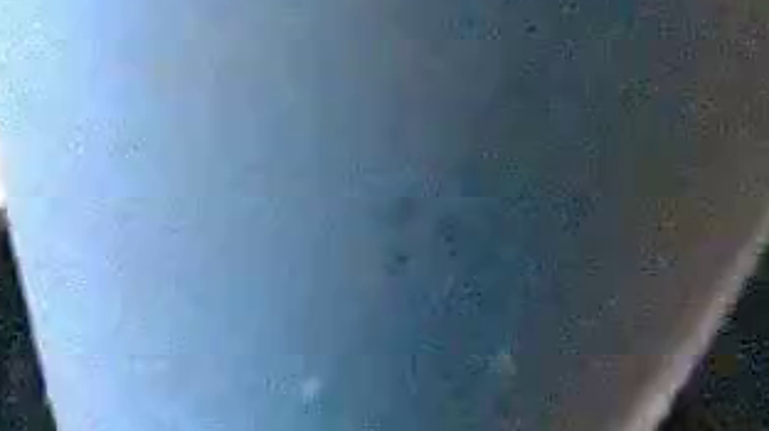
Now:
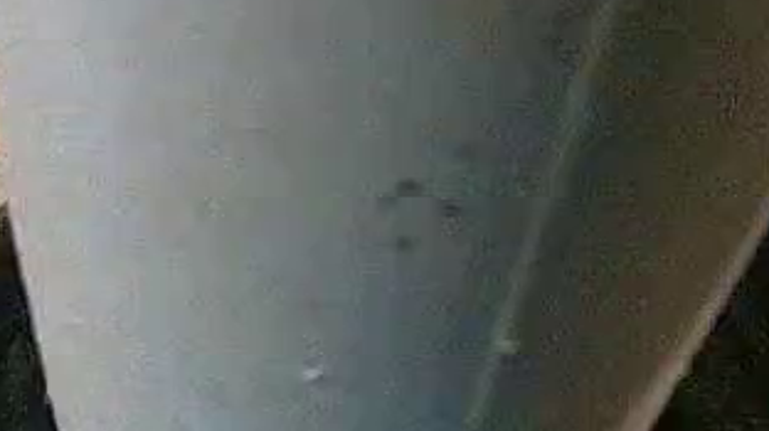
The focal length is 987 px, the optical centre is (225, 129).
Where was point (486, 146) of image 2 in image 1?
moved
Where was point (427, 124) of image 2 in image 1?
moved
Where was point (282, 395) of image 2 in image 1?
moved
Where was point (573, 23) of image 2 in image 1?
moved
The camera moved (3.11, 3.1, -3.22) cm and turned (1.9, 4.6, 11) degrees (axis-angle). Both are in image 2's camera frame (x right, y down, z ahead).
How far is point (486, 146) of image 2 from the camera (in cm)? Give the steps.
Same point in image 1: it moved, so can't triangulate
Depth ≈ 4.6 cm
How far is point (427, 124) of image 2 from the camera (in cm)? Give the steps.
Same point in image 1: it moved, so can't triangulate
Depth ≈ 4.5 cm
